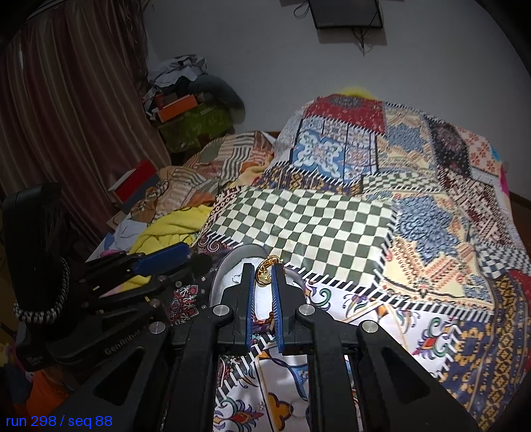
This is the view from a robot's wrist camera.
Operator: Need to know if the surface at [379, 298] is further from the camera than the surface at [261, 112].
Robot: no
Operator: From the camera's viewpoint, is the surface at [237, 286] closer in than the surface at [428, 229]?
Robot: yes
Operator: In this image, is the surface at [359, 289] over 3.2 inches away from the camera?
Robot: yes
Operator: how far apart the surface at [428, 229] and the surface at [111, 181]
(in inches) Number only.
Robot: 71.1
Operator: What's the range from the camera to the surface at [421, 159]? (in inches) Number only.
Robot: 14.5
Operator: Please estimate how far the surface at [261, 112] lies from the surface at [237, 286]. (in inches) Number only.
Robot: 62.6
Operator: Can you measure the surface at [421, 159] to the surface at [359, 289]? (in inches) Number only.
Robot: 16.3
